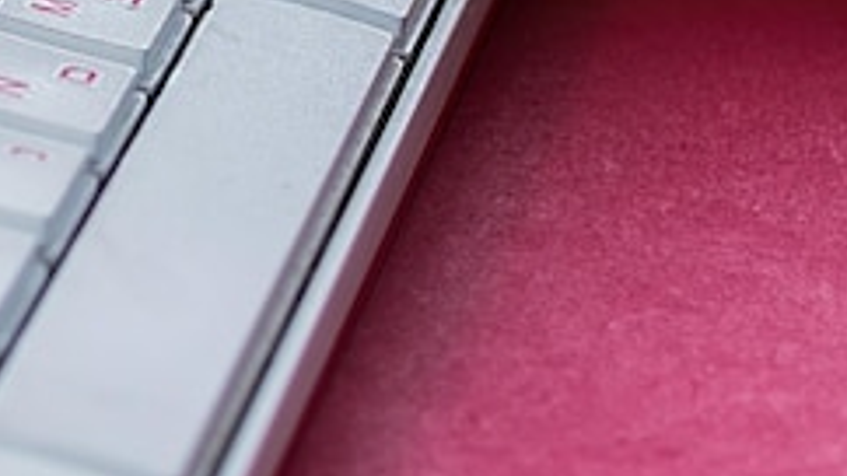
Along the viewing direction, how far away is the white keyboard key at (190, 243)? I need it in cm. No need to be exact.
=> 49 cm
